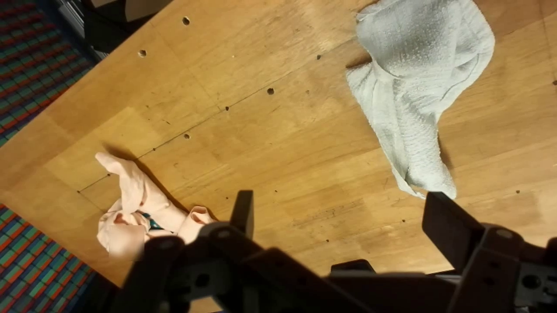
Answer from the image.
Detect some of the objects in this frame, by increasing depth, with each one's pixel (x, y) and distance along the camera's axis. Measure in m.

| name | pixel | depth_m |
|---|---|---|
| light gray cloth | [424, 54] | 0.340 |
| pink cloth | [139, 194] | 0.535 |

